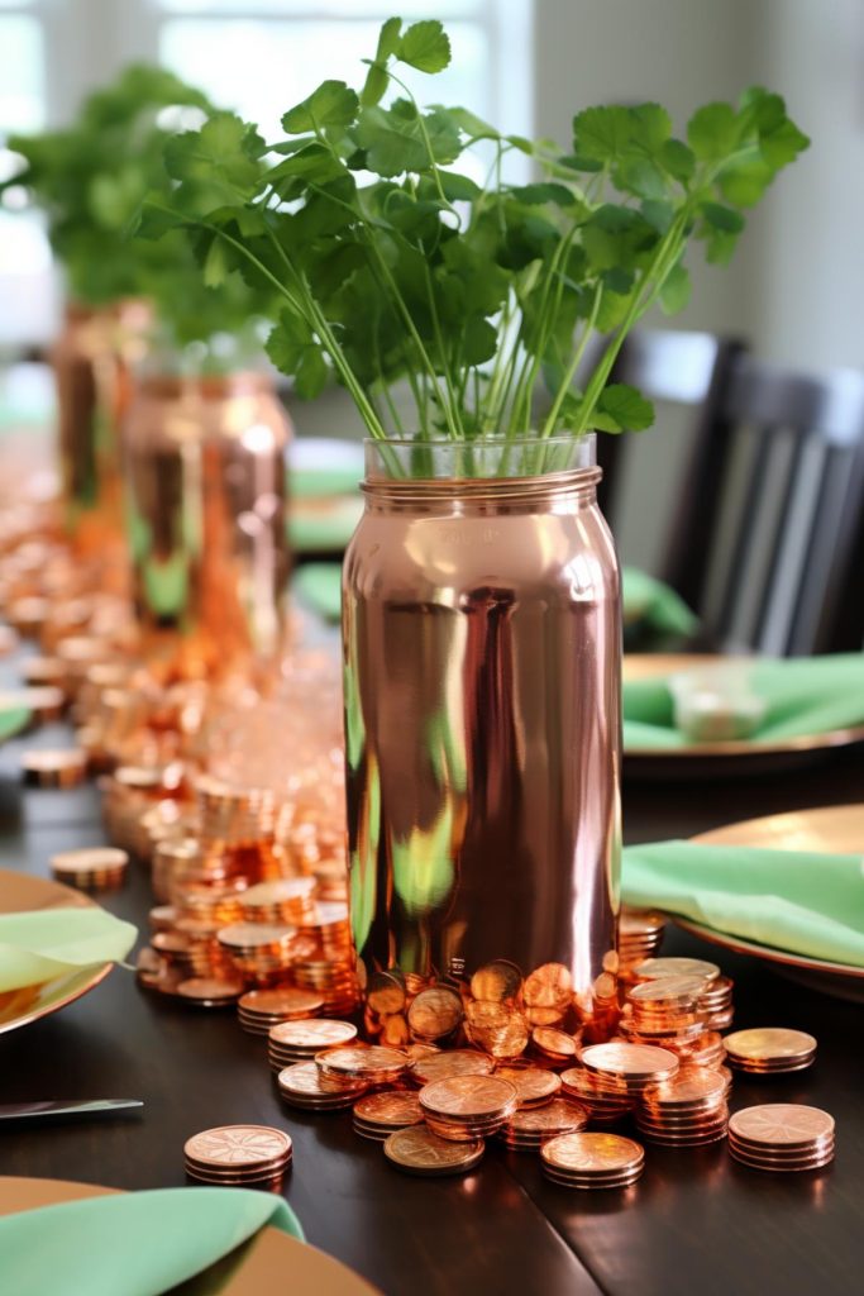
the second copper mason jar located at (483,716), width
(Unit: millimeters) 67 millimetres
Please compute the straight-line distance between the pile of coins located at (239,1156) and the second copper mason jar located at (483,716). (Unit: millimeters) 124 millimetres
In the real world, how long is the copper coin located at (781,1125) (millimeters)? 24 millimetres
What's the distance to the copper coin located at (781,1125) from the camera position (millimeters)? 624 millimetres
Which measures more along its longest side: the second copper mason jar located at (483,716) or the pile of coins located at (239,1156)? the second copper mason jar
